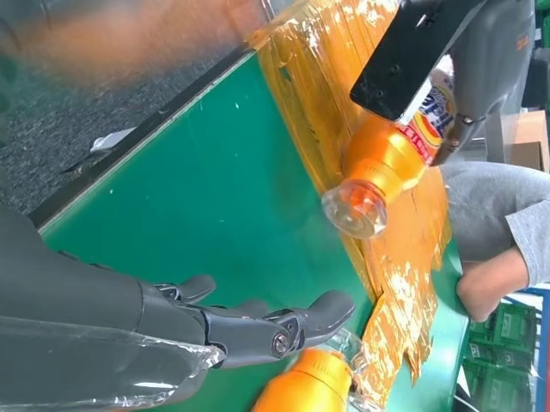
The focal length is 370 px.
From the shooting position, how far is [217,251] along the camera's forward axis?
0.273 meters

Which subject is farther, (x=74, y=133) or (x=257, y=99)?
(x=74, y=133)

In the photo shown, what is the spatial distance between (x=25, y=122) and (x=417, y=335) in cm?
89.9

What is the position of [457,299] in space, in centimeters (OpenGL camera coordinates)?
(38.0, -19.5, -78.2)

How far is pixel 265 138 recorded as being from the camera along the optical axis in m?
0.316

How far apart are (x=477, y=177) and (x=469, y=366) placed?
2.042 metres

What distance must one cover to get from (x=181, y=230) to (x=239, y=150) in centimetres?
8.2

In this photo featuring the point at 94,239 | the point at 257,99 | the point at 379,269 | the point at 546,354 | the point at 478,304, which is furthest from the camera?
the point at 546,354

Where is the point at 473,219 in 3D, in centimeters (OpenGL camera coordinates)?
(43.2, -2.9, -82.2)

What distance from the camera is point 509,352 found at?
2.363 metres

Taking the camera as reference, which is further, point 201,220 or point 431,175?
point 431,175

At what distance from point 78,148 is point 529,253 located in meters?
1.013

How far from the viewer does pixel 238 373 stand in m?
0.287

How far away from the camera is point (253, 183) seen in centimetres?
30.4

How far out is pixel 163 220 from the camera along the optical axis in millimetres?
237

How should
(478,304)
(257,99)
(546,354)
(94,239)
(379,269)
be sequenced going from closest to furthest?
(94,239) < (257,99) < (379,269) < (478,304) < (546,354)

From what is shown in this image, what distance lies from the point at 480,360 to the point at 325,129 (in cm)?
260.5

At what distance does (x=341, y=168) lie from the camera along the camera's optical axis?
0.400 m

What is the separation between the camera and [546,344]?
228.6 cm

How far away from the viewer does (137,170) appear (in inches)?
8.79

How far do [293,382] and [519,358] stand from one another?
2.656 meters

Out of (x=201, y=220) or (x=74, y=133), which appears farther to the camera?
(x=74, y=133)

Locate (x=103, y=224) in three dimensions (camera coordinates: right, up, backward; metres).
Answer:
(-0.098, -0.011, -0.206)
